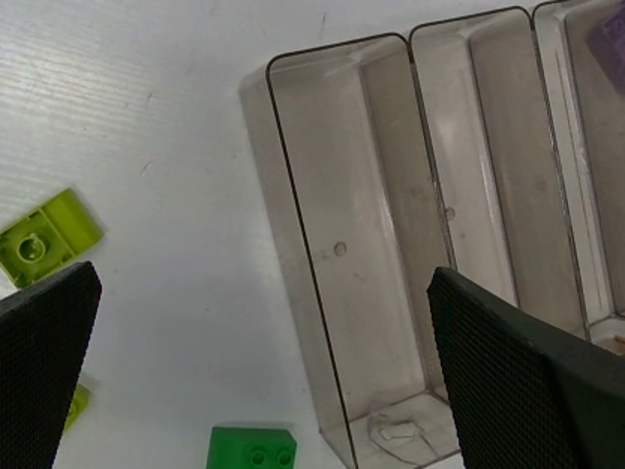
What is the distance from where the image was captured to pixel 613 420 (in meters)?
0.07

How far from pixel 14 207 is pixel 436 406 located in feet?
0.90

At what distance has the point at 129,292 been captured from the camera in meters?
0.32

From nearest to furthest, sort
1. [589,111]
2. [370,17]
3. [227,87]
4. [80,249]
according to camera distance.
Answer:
[80,249] → [227,87] → [370,17] → [589,111]

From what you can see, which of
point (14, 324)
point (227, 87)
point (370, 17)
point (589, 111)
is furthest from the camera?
point (589, 111)

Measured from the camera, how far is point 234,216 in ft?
1.11

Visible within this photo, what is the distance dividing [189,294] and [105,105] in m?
0.11

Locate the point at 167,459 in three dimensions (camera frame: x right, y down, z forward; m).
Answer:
(-0.084, 0.129, 0.338)

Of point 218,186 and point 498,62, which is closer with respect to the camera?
point 218,186

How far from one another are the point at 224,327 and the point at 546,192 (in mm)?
206

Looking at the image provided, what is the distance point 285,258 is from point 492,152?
0.514 feet

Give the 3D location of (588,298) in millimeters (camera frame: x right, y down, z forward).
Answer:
(198, 46, 433)

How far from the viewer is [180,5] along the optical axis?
0.31 metres

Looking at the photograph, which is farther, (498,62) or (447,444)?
(498,62)

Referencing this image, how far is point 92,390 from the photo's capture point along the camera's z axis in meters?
0.32

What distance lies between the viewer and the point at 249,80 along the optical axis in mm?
331

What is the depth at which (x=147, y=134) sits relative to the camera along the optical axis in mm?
315

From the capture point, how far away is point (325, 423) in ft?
1.19

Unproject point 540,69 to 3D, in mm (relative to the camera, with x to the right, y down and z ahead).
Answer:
(127, -92, 328)

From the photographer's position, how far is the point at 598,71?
0.39m

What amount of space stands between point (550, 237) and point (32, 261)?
0.29 m

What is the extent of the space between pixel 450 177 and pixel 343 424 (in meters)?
0.17

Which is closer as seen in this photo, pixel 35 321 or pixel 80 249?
pixel 35 321
